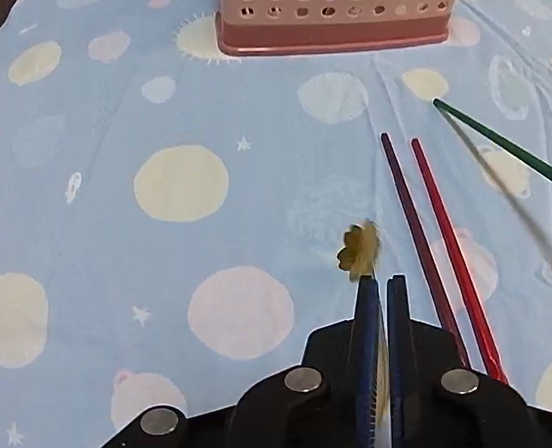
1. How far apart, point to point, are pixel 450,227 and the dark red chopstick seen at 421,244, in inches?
0.8 in
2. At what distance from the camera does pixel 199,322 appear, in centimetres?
21.2 cm
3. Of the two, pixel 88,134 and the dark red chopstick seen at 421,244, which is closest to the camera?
the dark red chopstick seen at 421,244
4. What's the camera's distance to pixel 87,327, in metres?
0.208 m
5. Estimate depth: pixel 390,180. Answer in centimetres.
25.6 cm
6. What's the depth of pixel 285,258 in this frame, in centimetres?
23.0 cm
